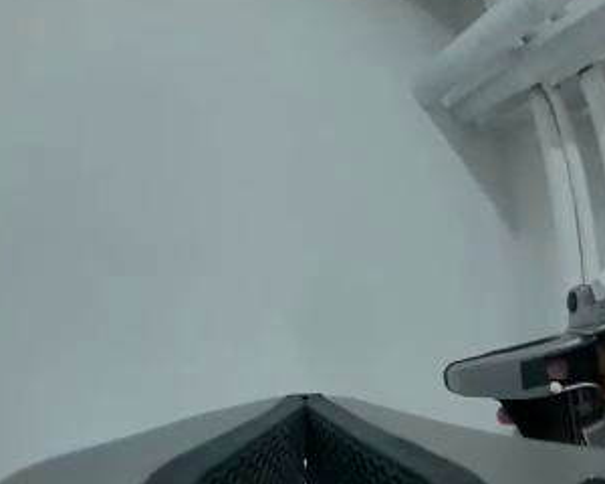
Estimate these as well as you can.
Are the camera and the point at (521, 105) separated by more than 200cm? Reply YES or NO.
NO
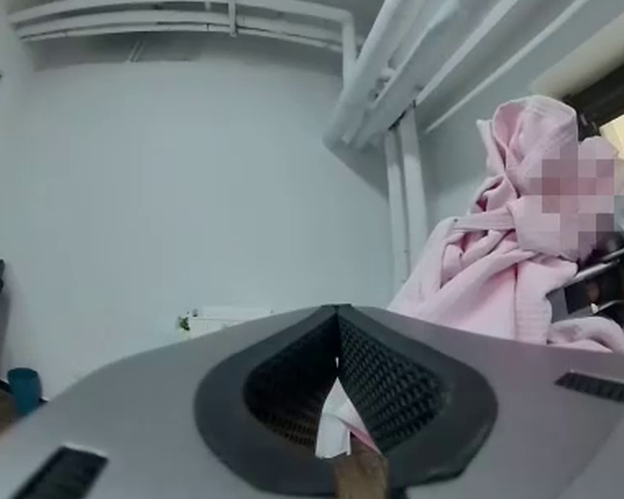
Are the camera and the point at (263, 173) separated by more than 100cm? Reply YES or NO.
YES
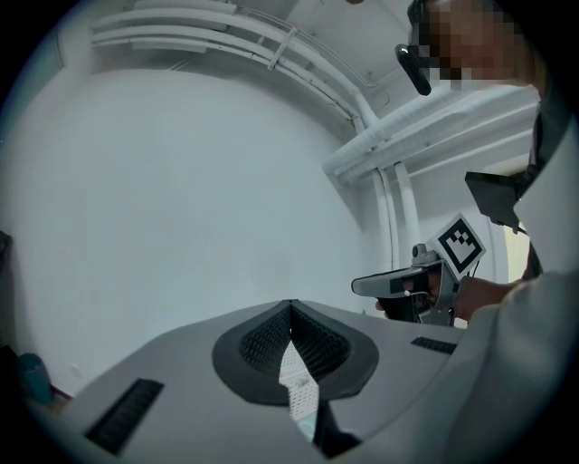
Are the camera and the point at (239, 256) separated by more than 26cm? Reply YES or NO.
YES
